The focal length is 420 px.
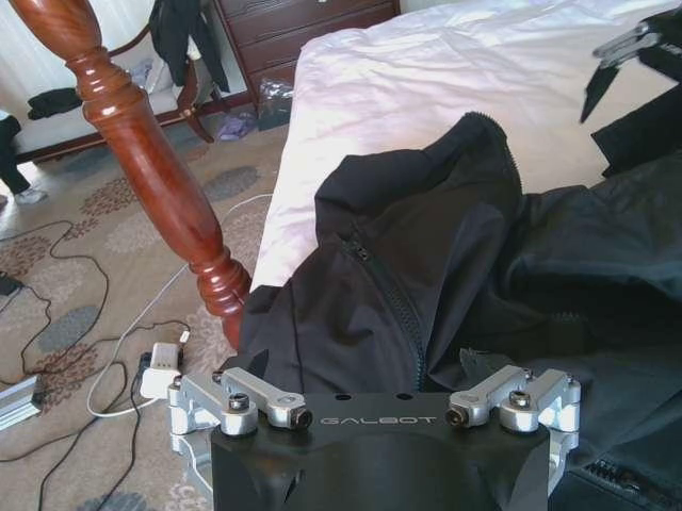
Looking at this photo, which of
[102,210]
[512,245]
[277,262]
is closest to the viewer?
[512,245]

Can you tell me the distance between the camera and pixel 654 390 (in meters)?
0.228

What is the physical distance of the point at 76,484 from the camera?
1102 mm

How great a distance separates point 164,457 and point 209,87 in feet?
8.141

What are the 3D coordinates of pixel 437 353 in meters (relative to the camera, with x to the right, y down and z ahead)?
(0.068, 0.067, 0.304)

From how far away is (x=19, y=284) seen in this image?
2039 millimetres

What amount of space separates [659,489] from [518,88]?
683 mm

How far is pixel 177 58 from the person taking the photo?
2.588 metres

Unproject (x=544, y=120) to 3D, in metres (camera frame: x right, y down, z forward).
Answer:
(0.313, -0.220, 0.651)

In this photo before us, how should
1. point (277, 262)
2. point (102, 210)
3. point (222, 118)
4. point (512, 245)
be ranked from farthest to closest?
point (222, 118)
point (102, 210)
point (277, 262)
point (512, 245)

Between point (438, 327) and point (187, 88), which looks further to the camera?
point (187, 88)

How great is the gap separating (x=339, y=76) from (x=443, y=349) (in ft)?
3.300

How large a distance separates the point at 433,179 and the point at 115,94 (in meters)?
0.441

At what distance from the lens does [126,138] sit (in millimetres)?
595

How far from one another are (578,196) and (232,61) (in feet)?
10.568

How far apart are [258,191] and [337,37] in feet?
3.010

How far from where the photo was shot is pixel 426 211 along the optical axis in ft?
1.267

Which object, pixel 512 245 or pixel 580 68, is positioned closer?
pixel 512 245

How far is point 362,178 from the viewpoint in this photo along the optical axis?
0.514 m

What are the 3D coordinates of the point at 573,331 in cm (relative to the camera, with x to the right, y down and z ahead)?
(16.1, 4.9, 29.1)

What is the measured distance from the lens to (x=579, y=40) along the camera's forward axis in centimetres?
88.4

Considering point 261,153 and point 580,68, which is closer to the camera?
point 580,68

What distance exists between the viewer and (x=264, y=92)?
299.0cm
